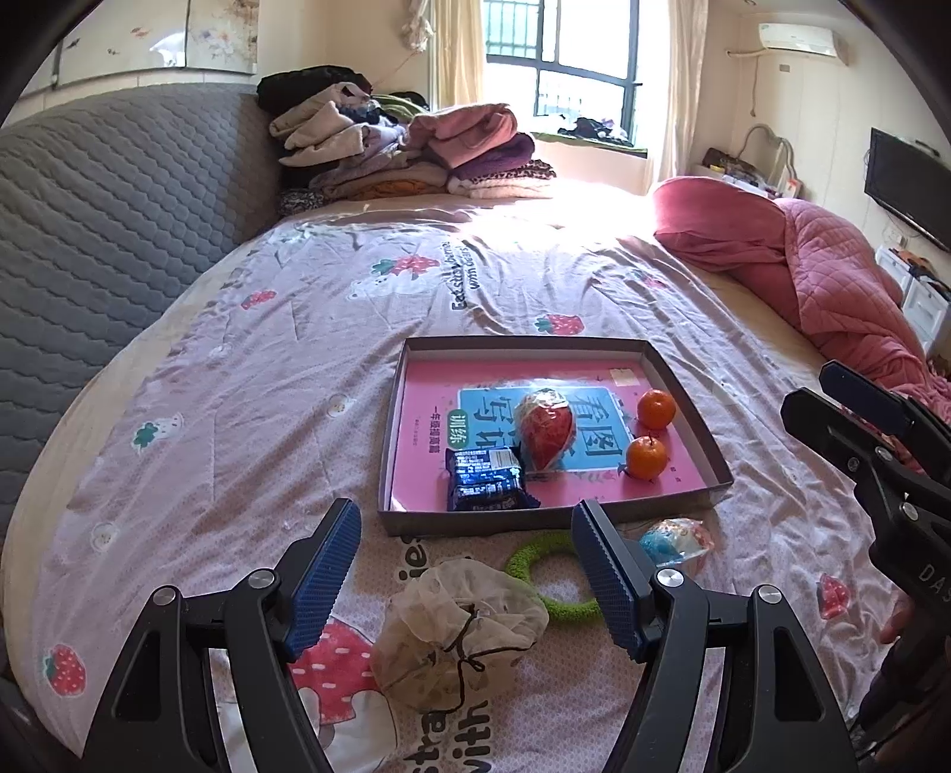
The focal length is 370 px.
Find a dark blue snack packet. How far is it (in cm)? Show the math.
Location: (486, 478)
Opposite edges: (449, 480), (523, 477)
Size in the image = sqrt((523 - 449)**2 + (480 - 477)**2) = 74 px
True size ~ 5.4 cm
Depth = focal length * true size / size in the image = 370 * 5.4 / 74 = 27.0 cm
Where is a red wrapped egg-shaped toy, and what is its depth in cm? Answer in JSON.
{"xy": [544, 429], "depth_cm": 28.2}
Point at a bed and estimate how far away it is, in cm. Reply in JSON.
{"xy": [249, 380], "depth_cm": 37.5}
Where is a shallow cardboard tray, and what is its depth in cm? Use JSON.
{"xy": [594, 380], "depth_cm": 39.4}
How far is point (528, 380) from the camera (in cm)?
39.2
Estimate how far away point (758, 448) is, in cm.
31.1
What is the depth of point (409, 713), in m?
0.163
